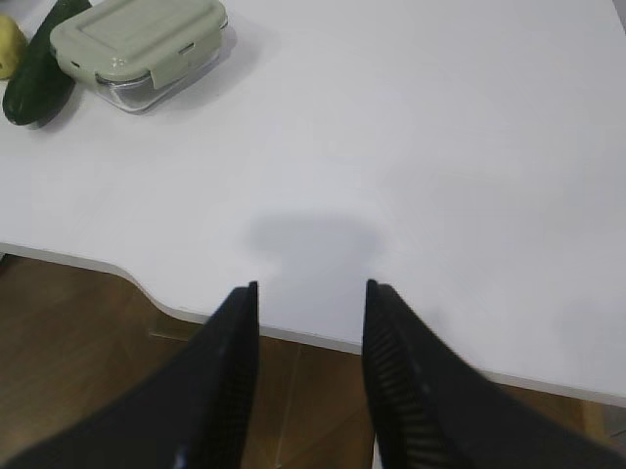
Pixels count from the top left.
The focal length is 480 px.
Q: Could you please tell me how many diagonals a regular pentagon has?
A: A regular pentagon has five diagonals.
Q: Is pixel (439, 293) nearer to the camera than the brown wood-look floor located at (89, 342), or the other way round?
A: pixel (439, 293)
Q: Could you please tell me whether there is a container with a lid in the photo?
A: Yes, there is a clear container with a greenish-grey lid.
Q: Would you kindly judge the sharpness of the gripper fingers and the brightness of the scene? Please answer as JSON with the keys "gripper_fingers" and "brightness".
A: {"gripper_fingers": "blurry", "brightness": "bright"}
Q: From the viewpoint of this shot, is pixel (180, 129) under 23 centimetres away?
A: no
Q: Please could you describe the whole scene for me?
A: A mostly empty white tabletop fills much of the view, with a lidded container, a dark green cucumber-like object and a yellowish object gathered at the upper left. A brown floor shows beyond the table's near edge. Two dark, blurry gripper fingers reach in from the bottom.
